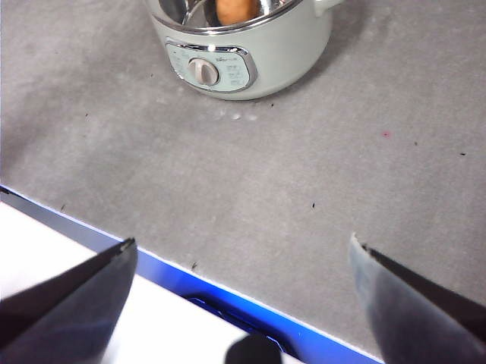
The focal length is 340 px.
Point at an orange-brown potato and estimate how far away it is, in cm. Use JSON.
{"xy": [231, 11], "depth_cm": 45.8}
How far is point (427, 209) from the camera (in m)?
0.385
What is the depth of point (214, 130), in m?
0.488
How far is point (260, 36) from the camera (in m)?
0.384
